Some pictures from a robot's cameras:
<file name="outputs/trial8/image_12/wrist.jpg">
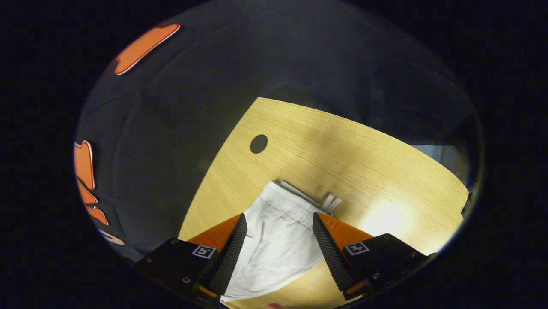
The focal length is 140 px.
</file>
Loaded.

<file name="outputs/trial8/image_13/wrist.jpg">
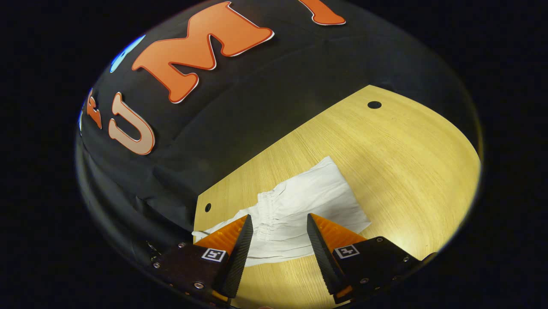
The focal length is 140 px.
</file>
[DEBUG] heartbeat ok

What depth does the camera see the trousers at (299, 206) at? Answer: Around 327mm
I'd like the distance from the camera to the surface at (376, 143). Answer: Around 298mm
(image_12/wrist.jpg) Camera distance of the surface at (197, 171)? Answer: Around 459mm
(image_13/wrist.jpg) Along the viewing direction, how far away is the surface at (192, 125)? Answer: Around 440mm
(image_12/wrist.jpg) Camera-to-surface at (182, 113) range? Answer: Around 295mm
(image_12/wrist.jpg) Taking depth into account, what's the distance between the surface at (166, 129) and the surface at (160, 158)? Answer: Around 102mm
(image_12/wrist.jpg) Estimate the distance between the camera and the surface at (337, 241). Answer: Around 80mm
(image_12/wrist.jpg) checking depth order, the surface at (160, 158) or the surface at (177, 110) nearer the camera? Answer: The surface at (177, 110)
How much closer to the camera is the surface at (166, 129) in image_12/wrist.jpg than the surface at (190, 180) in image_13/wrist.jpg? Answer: 390mm
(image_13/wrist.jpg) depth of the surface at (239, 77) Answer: Around 343mm
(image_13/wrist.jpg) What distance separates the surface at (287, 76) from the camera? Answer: Around 367mm
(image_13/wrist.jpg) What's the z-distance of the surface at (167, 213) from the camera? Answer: Around 687mm
